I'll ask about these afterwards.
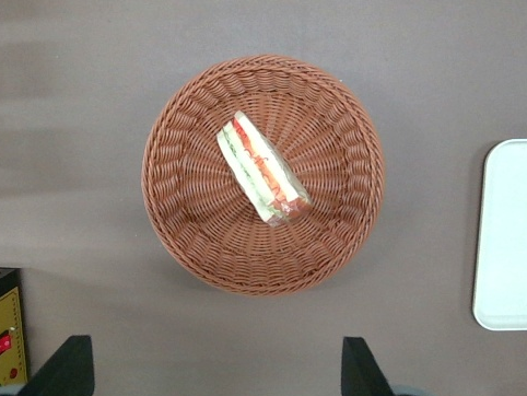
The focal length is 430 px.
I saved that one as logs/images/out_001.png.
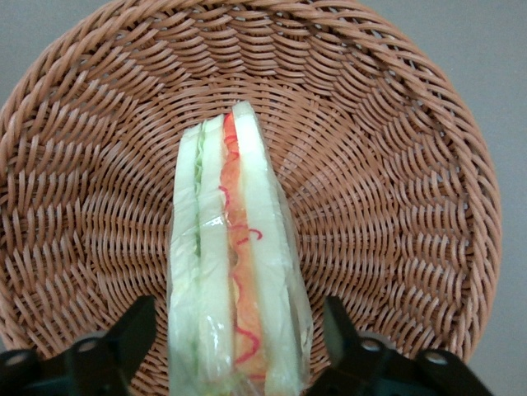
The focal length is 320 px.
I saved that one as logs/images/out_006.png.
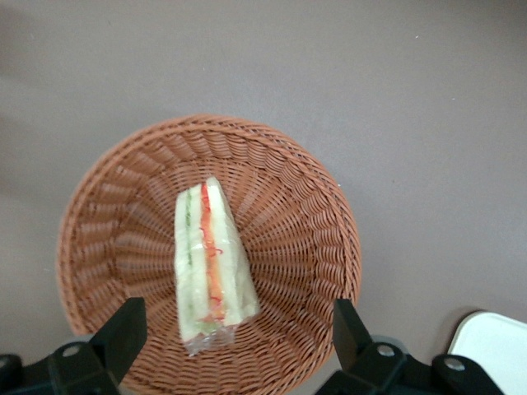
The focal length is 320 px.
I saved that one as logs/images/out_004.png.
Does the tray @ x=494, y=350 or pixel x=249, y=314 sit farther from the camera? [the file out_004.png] The tray @ x=494, y=350.
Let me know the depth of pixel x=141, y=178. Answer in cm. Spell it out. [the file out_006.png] Twenty-two centimetres.
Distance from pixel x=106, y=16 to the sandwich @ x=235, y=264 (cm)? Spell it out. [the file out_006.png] Fourteen centimetres.
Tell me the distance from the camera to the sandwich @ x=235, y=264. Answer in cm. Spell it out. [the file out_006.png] Thirteen centimetres.
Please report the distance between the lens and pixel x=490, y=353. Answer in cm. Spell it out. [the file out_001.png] Sixty-one centimetres.
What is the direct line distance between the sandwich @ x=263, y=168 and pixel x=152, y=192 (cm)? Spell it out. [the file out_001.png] Fifteen centimetres.
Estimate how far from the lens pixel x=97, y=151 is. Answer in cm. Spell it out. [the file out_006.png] Twenty-one centimetres.
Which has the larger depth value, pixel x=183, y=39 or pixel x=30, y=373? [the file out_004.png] Pixel x=183, y=39.
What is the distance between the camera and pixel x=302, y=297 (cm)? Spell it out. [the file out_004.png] Thirty-five centimetres.
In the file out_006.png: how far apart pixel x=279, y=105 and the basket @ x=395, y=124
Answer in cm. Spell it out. Seven centimetres.
